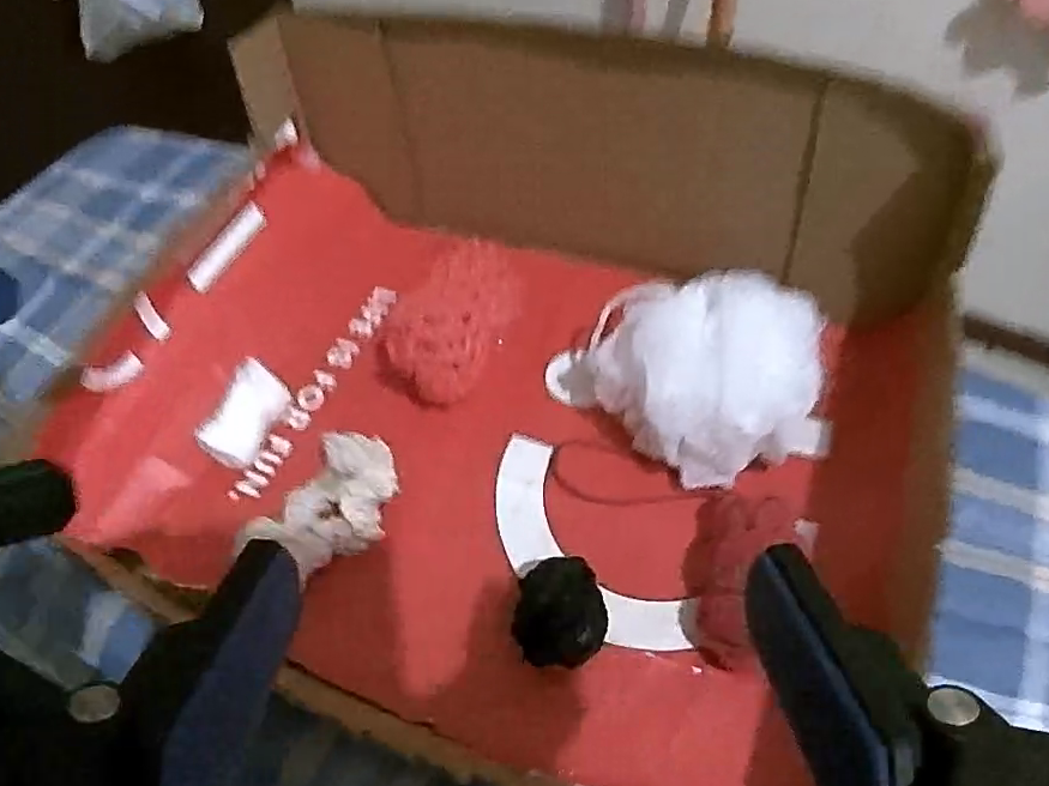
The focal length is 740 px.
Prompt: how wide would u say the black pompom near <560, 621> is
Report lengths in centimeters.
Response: 3.2 centimeters

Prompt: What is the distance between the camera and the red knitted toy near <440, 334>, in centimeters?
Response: 30.6 centimeters

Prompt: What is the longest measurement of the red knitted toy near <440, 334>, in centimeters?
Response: 7.5 centimeters

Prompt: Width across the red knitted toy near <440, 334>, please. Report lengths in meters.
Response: 0.044 meters

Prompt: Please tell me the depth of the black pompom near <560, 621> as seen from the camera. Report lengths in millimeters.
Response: 240 millimeters

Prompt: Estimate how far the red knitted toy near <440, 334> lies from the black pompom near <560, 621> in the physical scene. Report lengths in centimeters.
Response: 12.8 centimeters

